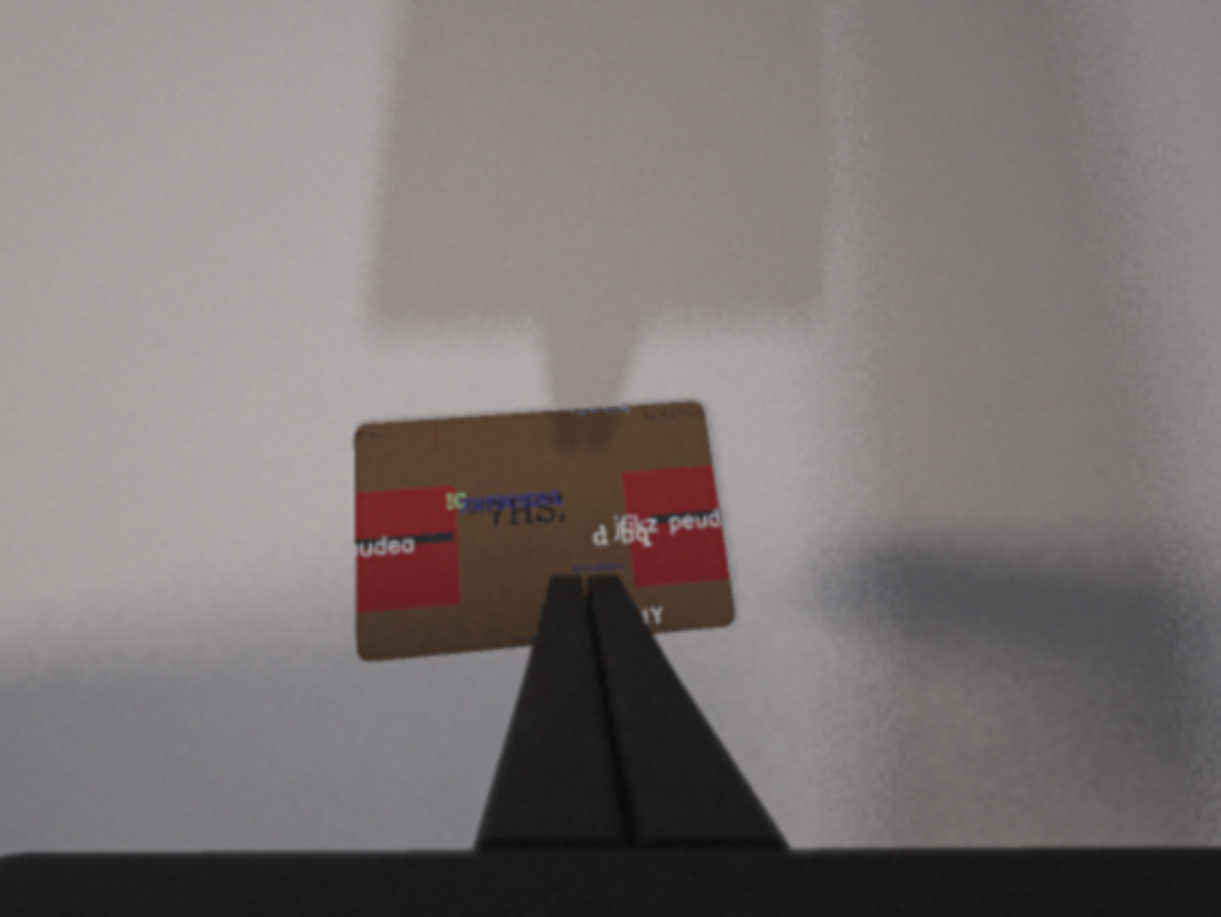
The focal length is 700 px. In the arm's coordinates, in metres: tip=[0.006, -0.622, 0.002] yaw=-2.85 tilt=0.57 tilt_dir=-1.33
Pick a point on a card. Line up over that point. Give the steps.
Card: at (526, 518)
Where the gripper would land: (568, 605)
Offset right in the picture ≈ -0.010 m
Offset up in the picture ≈ 0.020 m
Picture right, in the arm's axes = (cos(yaw), sin(yaw)) = (cos(-2.85), sin(-2.85)) = (-0.958, -0.287)
Picture up, in the arm's axes = (-sin(yaw), cos(yaw)) = (0.287, -0.958)
Move = offset right × picture right + offset up × picture up = -0.010 × (-0.958, -0.287) + 0.020 × (0.287, -0.958) = (0.015, -0.016) m
New position = tip + move = (0.006, -0.622) + (0.015, -0.016) = (0.021, -0.638) m
Distance to move = √(0.015² + (-0.016)²) = 0.022 m
Already lined up (within 0.02 m)? 0.022 ≥ 0.02, so no
